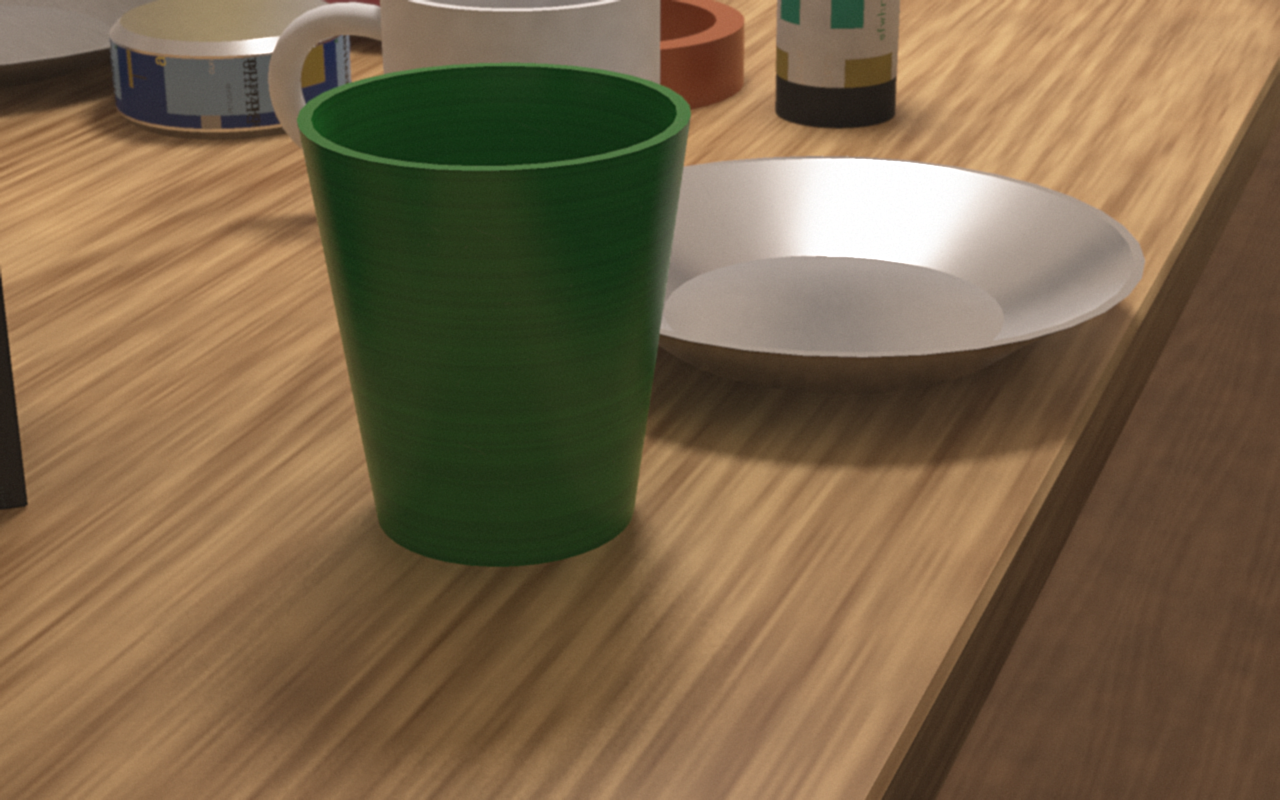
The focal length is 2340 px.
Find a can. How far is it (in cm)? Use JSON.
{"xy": [213, 66], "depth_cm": 80.5}
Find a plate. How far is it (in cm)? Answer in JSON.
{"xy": [878, 271], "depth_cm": 67.9}
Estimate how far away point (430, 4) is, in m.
0.68
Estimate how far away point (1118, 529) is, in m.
2.21
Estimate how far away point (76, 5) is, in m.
0.98
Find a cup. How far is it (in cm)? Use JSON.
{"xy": [499, 295], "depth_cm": 48.0}
